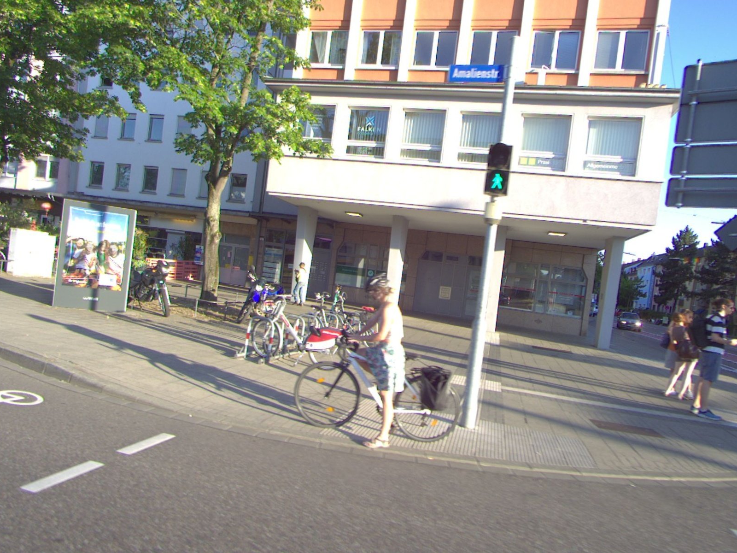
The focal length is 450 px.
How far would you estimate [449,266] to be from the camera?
22.2 metres

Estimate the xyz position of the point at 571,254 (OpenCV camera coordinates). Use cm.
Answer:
(947, -100, 2081)

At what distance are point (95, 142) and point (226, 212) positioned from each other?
10940mm

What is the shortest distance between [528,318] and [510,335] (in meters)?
4.73

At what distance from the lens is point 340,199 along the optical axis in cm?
1681

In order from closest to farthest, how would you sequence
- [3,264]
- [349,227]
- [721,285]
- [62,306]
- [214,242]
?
1. [62,306]
2. [214,242]
3. [3,264]
4. [349,227]
5. [721,285]

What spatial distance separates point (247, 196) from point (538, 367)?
19.5 metres

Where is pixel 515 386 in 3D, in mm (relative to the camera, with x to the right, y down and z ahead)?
(2739, 1965, 8265)

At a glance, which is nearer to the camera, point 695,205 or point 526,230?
point 695,205

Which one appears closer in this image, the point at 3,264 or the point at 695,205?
the point at 695,205

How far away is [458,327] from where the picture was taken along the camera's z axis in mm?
17652

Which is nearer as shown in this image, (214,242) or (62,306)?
(62,306)

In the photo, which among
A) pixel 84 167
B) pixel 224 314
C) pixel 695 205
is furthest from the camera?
pixel 84 167

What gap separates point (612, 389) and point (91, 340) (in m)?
9.47

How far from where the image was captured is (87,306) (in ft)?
34.7

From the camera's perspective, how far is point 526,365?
10.9 m

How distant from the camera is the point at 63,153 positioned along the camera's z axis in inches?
749

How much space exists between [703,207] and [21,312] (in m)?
12.8

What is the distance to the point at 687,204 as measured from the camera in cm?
792

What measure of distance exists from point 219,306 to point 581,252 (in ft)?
52.1

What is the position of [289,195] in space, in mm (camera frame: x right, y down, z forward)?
(-2966, -2943, 17409)

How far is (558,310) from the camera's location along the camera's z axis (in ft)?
71.3

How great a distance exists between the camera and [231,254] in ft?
86.2
